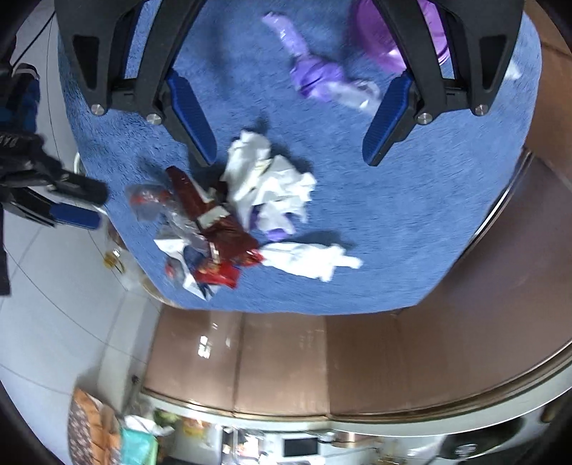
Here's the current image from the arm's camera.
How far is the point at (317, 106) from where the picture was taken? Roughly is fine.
about 17 centimeters

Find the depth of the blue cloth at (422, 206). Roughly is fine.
about 24 centimeters

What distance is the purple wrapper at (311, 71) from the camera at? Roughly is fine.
about 13 centimeters

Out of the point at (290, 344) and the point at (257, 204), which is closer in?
the point at (257, 204)

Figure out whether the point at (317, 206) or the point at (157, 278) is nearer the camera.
the point at (317, 206)

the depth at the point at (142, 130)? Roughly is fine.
about 18 centimeters

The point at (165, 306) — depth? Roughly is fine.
about 102 centimeters

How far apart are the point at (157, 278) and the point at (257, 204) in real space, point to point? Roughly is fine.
about 32 centimeters

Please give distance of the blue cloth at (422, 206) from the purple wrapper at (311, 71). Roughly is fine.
about 21 centimeters

